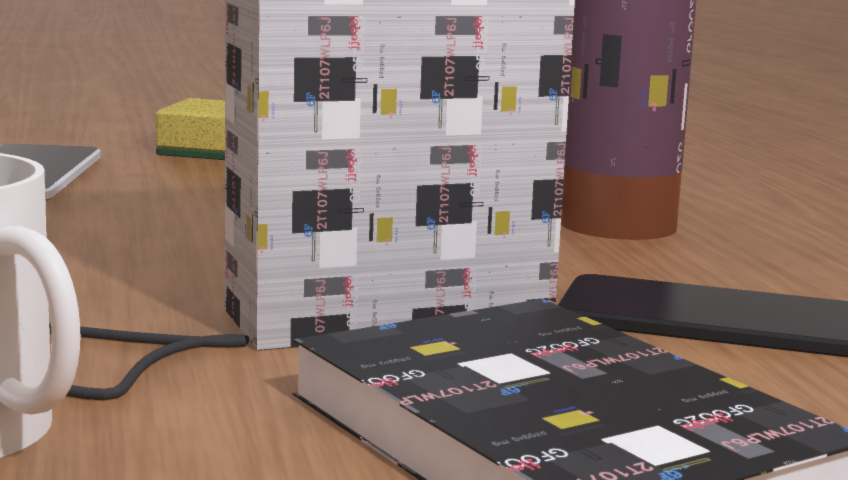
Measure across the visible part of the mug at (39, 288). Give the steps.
True size ≈ 10.5 cm
Edge pixels: (39, 438), (40, 165)
Size in the image = √((40 − 39)² + (438 − 165)²) = 273 px
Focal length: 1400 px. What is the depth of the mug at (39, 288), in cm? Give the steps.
Distance from the camera = focal length × true size / size in the image = 1400 × 10.5 / 273 = 53.8 cm
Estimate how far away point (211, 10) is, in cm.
224.0
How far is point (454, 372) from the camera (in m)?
0.554
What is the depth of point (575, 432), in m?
0.498
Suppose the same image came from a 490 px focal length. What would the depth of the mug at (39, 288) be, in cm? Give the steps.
Distance from the camera = focal length × true size / size in the image = 490 × 10.5 / 273 = 18.8 cm
